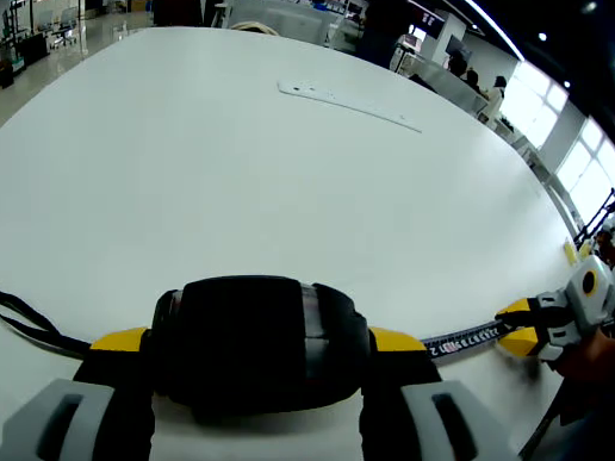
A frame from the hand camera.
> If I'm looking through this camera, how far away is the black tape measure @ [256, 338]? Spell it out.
Six centimetres.
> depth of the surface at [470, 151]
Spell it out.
Fifty-four centimetres.
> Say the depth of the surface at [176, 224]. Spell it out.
Sixteen centimetres.
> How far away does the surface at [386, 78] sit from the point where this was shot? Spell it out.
Seventy-three centimetres.
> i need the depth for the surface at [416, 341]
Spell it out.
Nine centimetres.
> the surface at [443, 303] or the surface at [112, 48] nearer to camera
The surface at [443, 303].
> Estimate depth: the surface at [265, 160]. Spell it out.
Twenty-three centimetres.
